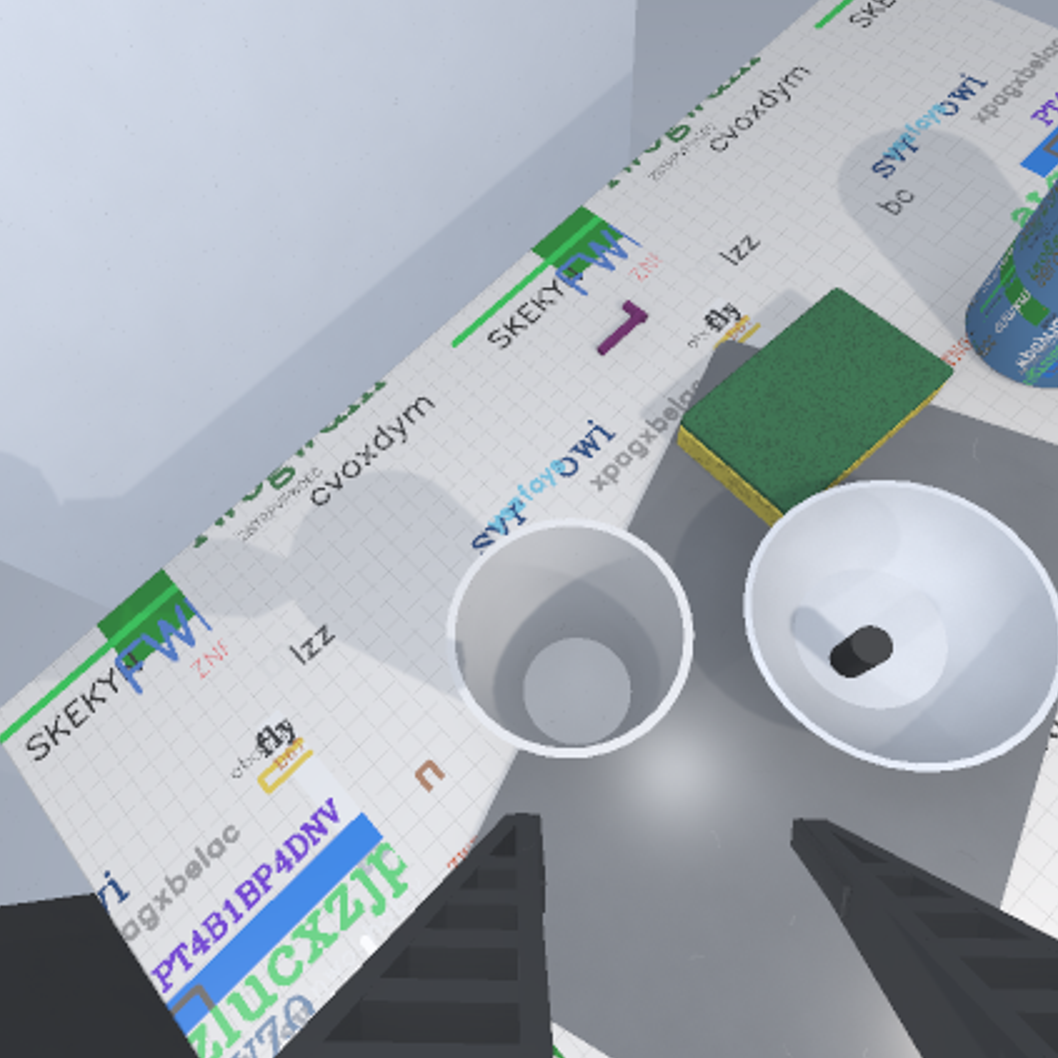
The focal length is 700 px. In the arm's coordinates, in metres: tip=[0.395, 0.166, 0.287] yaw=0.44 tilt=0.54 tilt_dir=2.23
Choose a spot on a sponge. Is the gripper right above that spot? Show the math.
Sponge: pixel (811, 406)
Where the gripper would land: (626, 825)
Offset right in the picture ≈ 0.094 m
Offset up in the picture ≈ 0.193 m
Picture right, in the arm's axes = (cos(yaw), sin(yaw)) = (cos(0.44), sin(0.44)) = (0.905, 0.426)
Picture up, in the arm's axes = (-sin(yaw), cos(yaw)) = (-0.426, 0.905)
Move = offset right × picture right + offset up × picture up = 0.094 × (0.905, 0.426) + 0.193 × (-0.426, 0.905) = (0.003, 0.215) m
Goal = tip + move = (0.395, 0.166) + (0.003, 0.215) = (0.398, 0.381) m
Length of the move = √(0.003² + 0.215²) = 0.215 m
Lined up (within 0.02 m)? 0.215 ≥ 0.02, so no
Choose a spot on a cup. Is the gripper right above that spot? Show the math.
Cup: pixel (569, 639)
Where the gripper would land: (626, 825)
Offset right in the picture ≈ -0.024 m
Offset up in the picture ≈ 0.084 m
Picture right, in the arm's axes = (cos(yaw), sin(yaw)) = (cos(0.44), sin(0.44)) = (0.905, 0.426)
Picture up, in the arm's axes = (-sin(yaw), cos(yaw)) = (-0.426, 0.905)
Move = offset right × picture right + offset up × picture up = -0.024 × (0.905, 0.426) + 0.084 × (-0.426, 0.905) = (-0.058, 0.066) m
Goal = tip + move = (0.395, 0.166) + (-0.058, 0.066) = (0.337, 0.232) m
Length of the move = √((-0.058)² + 0.066²) = 0.088 m
Lined up (within 0.02 m)? 0.088 ≥ 0.02, so no
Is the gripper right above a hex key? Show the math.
Hex key: pixel (624, 328)
Where the gripper would land: (626, 825)
Offset right in the picture ≈ 0.008 m
Offset up in the picture ≈ 0.264 m
Picture right, in the arm's axes = (cos(yaw), sin(yaw)) = (cos(0.44), sin(0.44)) = (0.905, 0.426)
Picture up, in the arm's axes = (-sin(yaw), cos(yaw)) = (-0.426, 0.905)
Move = offset right × picture right + offset up × picture up = 0.008 × (0.905, 0.426) + 0.264 × (-0.426, 0.905) = (-0.105, 0.242) m
Goal = tip + move = (0.395, 0.166) + (-0.105, 0.242) = (0.290, 0.408) m
Length of the move = √((-0.105)² + 0.242²) = 0.264 m
Lined up (within 0.02 m)? 0.264 ≥ 0.02, so no
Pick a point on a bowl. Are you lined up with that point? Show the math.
Bowl: pixel (934, 609)
Where the gripper would land: (626, 825)
Offset right in the picture ≈ 0.143 m
Offset up in the picture ≈ 0.096 m
Picture right, in the arm's axes = (cos(yaw), sin(yaw)) = (cos(0.44), sin(0.44)) = (0.905, 0.426)
Picture up, in the arm's axes = (-sin(yaw), cos(yaw)) = (-0.426, 0.905)
Move = offset right × picture right + offset up × picture up = 0.143 × (0.905, 0.426) + 0.096 × (-0.426, 0.905) = (0.089, 0.148) m
Goal = tip + move = (0.395, 0.166) + (0.089, 0.148) = (0.484, 0.314) m
Length of the move = √(0.089² + 0.148²) = 0.173 m
Lined up (within 0.02 m)? 0.173 ≥ 0.02, so no
